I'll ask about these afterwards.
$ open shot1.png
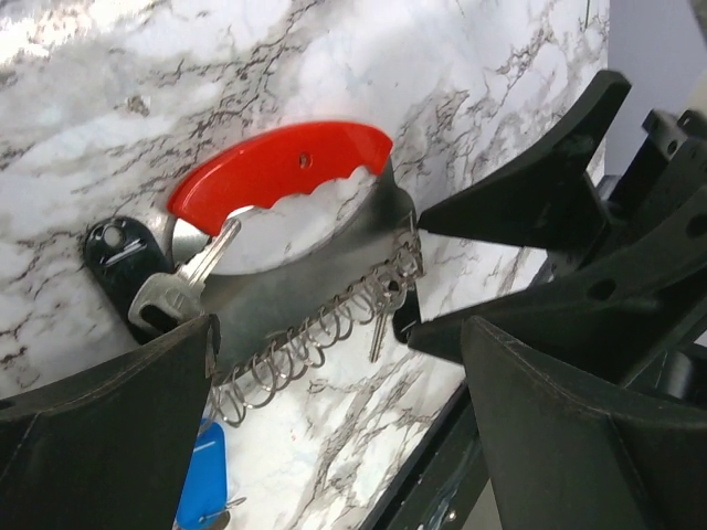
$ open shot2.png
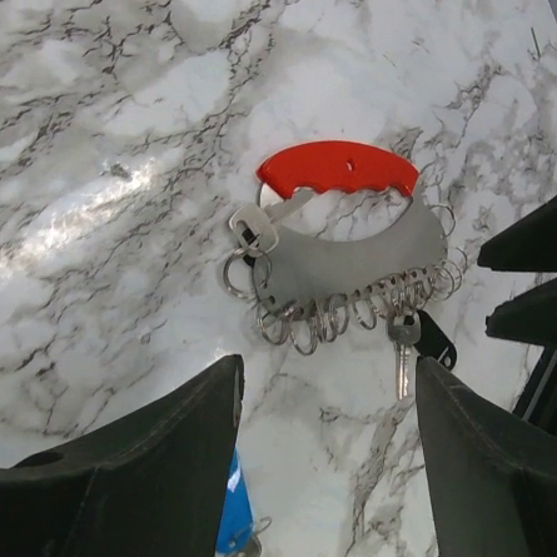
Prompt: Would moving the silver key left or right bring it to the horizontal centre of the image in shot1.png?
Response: Right

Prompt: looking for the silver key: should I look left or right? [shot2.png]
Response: Right

